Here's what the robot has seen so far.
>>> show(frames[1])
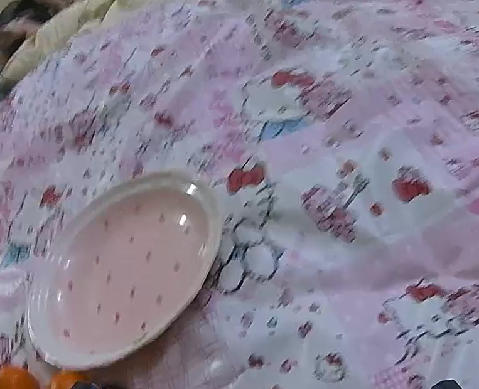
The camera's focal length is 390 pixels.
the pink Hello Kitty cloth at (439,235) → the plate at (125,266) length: 26 centimetres
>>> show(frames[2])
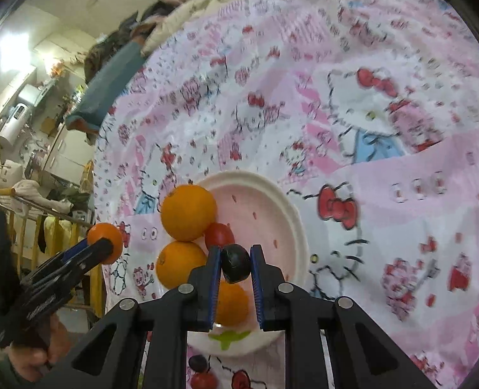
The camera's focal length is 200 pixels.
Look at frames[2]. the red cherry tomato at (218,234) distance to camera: 20 centimetres
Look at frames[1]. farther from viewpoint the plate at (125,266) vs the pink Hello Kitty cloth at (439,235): The plate
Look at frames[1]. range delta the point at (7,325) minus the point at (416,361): 14 centimetres
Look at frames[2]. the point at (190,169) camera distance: 27 centimetres
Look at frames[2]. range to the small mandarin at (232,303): 16 centimetres
